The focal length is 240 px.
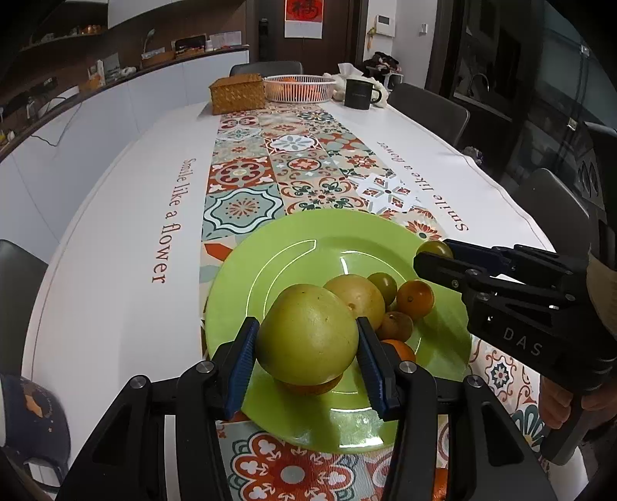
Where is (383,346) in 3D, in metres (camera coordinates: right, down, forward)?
(0.034, 0.037, 0.095)

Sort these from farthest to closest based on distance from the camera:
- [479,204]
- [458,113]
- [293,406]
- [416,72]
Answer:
[416,72], [458,113], [479,204], [293,406]

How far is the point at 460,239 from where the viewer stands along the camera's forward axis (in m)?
0.260

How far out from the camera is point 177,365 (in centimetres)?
15.6

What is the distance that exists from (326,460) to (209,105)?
0.959 m

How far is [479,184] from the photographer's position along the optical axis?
14.64 inches

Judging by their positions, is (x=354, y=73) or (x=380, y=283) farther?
(x=354, y=73)

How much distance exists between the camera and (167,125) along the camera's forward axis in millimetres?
540

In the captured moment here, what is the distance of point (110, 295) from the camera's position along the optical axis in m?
0.189

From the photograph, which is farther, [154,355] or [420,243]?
[420,243]

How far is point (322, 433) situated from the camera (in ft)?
0.389

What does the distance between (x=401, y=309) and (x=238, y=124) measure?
0.542 meters

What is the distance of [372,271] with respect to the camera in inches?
8.44

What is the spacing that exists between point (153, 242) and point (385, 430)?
11.43 inches

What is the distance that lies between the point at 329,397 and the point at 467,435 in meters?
0.112

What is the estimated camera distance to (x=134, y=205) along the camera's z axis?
0.933ft

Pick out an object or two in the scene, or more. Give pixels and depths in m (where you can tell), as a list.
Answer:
- long table (116, 239): 0.240 m
- green plate (293, 246): 0.219 m
- orange (312, 389)
- patterned runner (293, 162): 0.354 m
- large yellow-green fruit (308, 335): 0.091 m
- dark mug (358, 93): 0.581 m

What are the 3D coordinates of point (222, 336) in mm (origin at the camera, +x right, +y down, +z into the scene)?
(-59, 53, 156)
